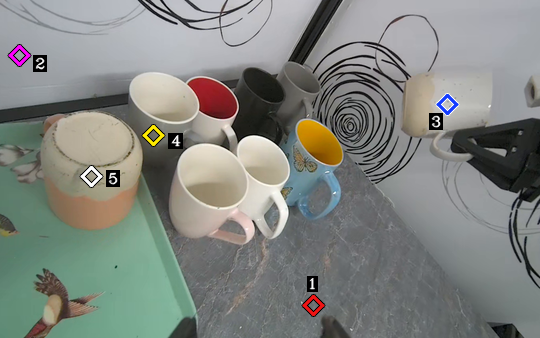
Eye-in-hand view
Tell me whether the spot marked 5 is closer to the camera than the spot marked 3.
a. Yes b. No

a.

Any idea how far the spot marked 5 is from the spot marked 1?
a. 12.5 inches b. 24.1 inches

a.

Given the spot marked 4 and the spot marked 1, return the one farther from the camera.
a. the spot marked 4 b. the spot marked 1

b.

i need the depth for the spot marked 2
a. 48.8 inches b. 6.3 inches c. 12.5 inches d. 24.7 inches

c.

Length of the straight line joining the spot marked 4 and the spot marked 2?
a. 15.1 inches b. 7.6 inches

b.

